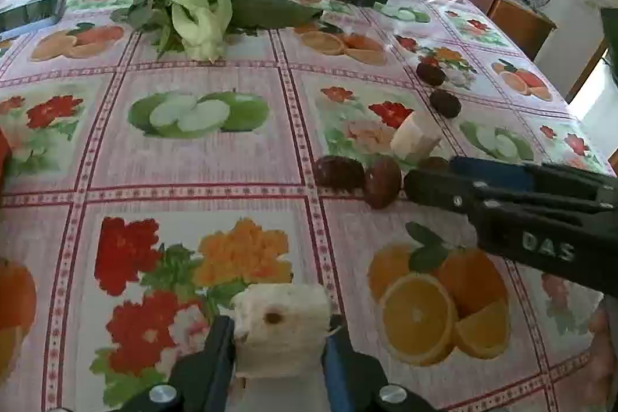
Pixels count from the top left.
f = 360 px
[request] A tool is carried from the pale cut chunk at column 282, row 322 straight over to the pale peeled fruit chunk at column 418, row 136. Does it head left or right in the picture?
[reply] Right
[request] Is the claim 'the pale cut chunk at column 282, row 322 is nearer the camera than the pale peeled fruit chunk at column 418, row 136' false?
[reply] No
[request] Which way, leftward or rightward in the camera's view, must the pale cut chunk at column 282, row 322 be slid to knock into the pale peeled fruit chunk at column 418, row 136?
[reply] Rightward
